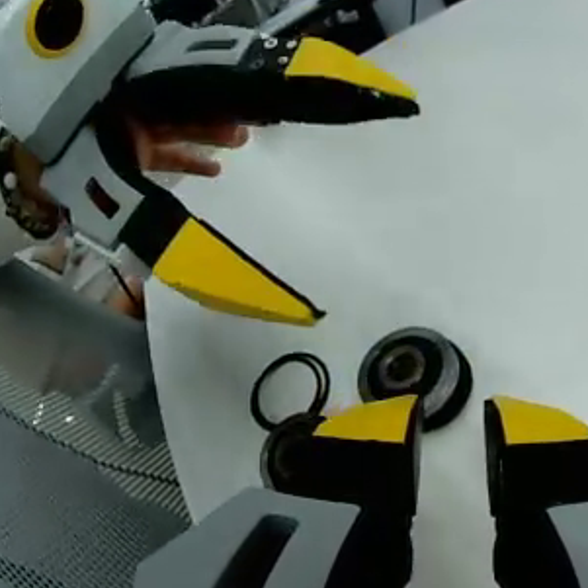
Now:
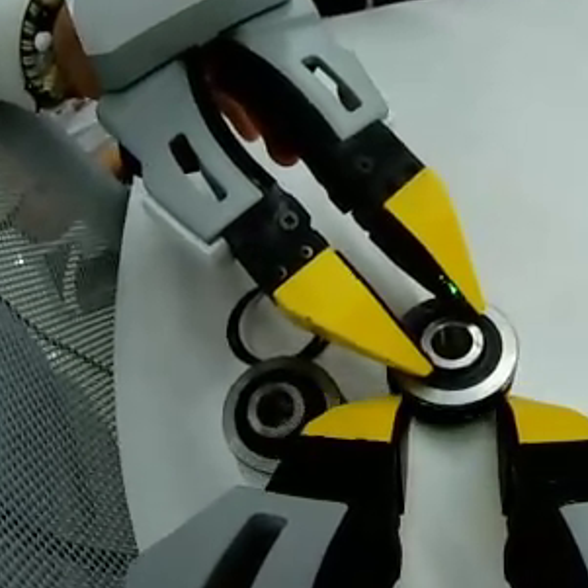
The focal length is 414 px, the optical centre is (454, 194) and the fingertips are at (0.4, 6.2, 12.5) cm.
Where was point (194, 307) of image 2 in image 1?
[224, 389]
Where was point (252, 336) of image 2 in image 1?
[270, 406]
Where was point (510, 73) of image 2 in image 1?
[429, 108]
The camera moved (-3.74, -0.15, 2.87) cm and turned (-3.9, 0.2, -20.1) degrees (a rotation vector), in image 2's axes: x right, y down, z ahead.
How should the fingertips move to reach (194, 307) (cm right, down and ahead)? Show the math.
Same point in image 1: (224, 389)
Lens distortion: too large to triangulate
Depth ≈ 15.6 cm
Right of the camera ≈ -11.8 cm
Down from the camera ≈ 5.1 cm
Offset = (right, down, depth) - fingertips = (-11.8, 5.1, 15.6) - (0.4, 6.2, 12.5) = (-12.2, -1.1, 3.1) cm
If I closed now, would that point be between the fingertips? no
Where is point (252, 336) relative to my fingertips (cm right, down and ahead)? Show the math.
Same point in image 1: (270, 406)
Lens distortion: too large to triangulate
Depth ≈ 14.6 cm
Right of the camera ≈ -8.1 cm
Down from the camera ≈ 5.7 cm
Offset = (right, down, depth) - fingertips = (-8.1, 5.7, 14.6) - (0.4, 6.2, 12.5) = (-8.5, -0.5, 2.1) cm
If I closed now, would that point be between the fingertips? no
